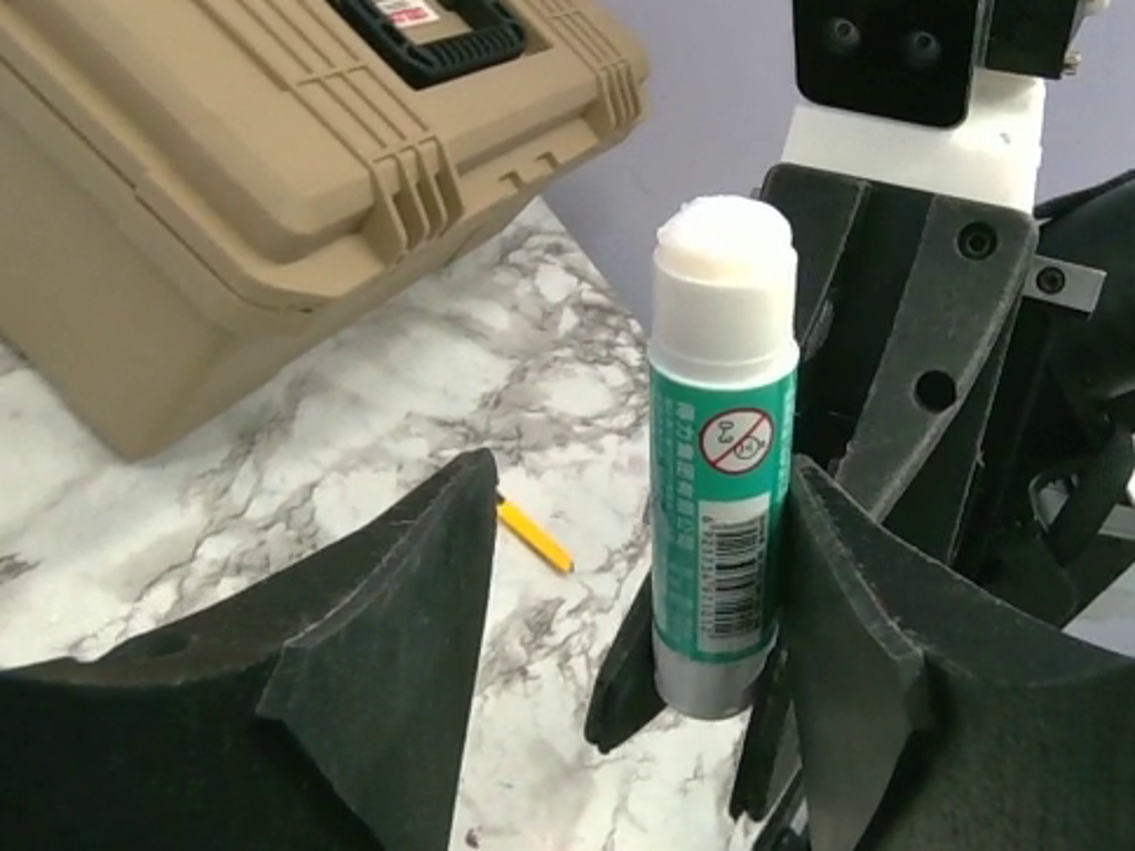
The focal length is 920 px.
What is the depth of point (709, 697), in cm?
13.9
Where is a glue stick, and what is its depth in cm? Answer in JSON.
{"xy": [723, 352], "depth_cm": 11.0}
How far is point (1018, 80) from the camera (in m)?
0.208
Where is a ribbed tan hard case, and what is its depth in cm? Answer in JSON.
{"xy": [233, 99], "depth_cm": 37.6}
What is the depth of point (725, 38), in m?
0.825
